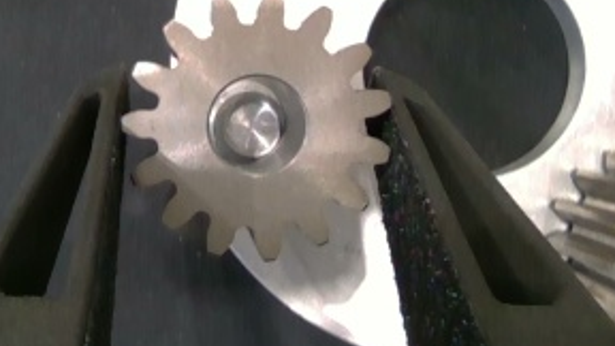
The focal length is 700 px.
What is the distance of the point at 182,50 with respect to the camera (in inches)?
4.24

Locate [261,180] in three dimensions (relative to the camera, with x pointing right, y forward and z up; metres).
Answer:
(-0.008, 0.109, -0.001)

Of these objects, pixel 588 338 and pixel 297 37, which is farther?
pixel 297 37

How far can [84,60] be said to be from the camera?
0.160 m

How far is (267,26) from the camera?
0.109m

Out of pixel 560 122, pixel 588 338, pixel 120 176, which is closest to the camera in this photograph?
pixel 588 338

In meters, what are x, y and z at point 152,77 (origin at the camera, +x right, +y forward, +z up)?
(-0.025, 0.107, 0.015)

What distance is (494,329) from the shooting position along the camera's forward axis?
0.080 m

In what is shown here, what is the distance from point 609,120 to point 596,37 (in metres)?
0.019

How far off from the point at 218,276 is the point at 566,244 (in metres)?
0.079

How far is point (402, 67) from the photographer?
17.3 cm

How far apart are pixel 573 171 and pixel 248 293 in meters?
0.080

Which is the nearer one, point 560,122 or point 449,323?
point 449,323

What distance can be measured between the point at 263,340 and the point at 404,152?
8.6 centimetres

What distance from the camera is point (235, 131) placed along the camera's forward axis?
0.360 ft

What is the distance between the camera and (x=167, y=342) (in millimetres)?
170

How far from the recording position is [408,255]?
0.344 ft

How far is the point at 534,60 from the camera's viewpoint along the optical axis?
0.178 metres

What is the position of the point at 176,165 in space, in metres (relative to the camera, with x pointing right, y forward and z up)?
(-0.021, 0.108, 0.001)

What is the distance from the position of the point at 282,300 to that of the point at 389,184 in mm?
61

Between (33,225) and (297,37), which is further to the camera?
(297,37)

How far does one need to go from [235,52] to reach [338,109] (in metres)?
0.019

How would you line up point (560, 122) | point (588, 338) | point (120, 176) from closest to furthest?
point (588, 338) < point (120, 176) < point (560, 122)
